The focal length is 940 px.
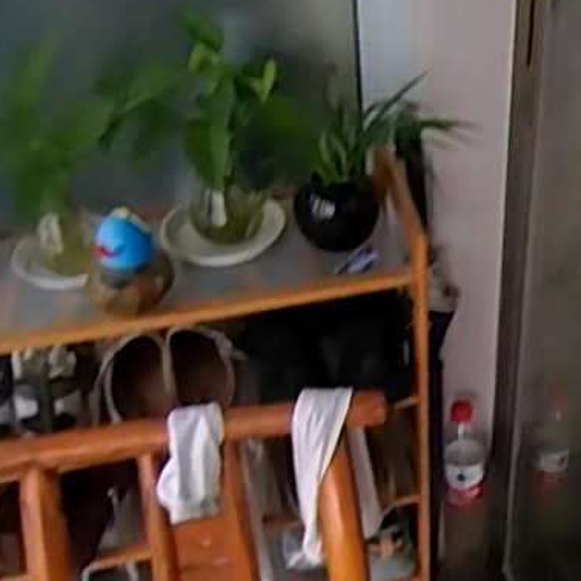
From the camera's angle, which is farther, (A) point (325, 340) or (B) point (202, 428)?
(A) point (325, 340)

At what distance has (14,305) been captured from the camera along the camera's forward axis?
3.719 ft

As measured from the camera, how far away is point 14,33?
110.4cm

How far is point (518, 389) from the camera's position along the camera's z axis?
4.351 feet

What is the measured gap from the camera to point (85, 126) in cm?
108.8

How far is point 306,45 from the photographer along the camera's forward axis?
1256 mm

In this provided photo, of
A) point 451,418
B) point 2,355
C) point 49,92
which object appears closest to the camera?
point 49,92

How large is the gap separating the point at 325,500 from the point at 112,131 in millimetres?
458

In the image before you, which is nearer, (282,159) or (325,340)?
(282,159)

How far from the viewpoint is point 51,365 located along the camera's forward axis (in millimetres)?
1177

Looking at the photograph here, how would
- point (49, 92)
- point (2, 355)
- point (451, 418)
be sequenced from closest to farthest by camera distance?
point (49, 92) → point (2, 355) → point (451, 418)

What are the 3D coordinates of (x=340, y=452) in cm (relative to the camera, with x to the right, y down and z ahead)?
(5.5, 17.8, 102.5)

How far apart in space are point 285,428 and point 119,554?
39.4 cm

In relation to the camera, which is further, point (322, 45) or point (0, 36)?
point (322, 45)

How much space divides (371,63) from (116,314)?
1.577ft

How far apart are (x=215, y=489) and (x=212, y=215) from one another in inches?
12.58

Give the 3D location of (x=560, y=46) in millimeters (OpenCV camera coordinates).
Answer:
(291, -263, 997)

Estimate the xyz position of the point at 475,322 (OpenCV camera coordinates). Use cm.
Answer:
(26.6, 4.5, 132.5)

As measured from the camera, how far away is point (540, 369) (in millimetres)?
1330

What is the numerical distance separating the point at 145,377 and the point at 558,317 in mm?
562

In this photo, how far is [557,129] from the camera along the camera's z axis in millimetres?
1059

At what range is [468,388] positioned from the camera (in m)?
1.380

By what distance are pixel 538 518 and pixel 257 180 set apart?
0.742 metres
